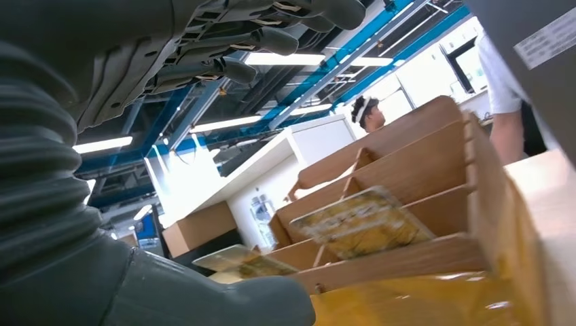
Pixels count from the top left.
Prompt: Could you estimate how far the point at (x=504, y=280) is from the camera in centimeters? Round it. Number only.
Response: 12

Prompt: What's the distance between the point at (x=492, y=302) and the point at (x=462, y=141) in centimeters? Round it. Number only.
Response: 13

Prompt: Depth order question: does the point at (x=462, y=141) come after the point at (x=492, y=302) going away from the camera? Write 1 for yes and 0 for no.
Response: 1

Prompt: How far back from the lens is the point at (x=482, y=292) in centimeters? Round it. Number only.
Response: 13

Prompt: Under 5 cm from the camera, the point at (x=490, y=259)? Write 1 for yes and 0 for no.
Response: 0

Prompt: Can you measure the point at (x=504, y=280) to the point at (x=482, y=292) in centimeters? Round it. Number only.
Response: 1

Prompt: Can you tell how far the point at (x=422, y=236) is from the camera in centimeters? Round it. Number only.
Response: 14

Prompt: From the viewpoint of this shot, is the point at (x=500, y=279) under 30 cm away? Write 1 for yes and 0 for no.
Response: 1

